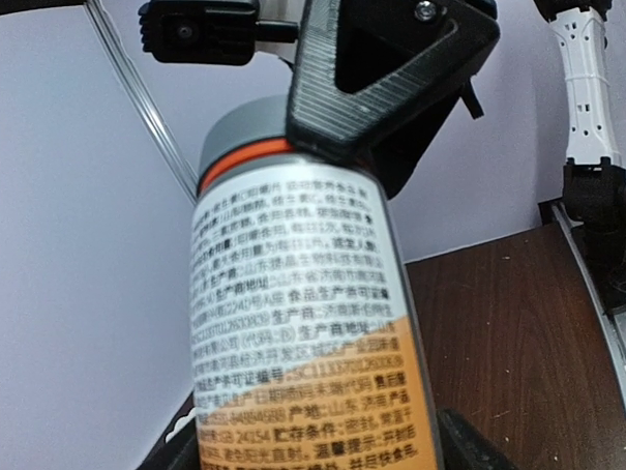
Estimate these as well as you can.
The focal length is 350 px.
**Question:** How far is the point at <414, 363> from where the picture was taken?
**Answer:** Somewhere near 6.2 cm.

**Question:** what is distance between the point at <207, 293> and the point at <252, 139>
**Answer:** ~3.5 cm

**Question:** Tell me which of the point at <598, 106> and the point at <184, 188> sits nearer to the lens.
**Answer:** the point at <598, 106>

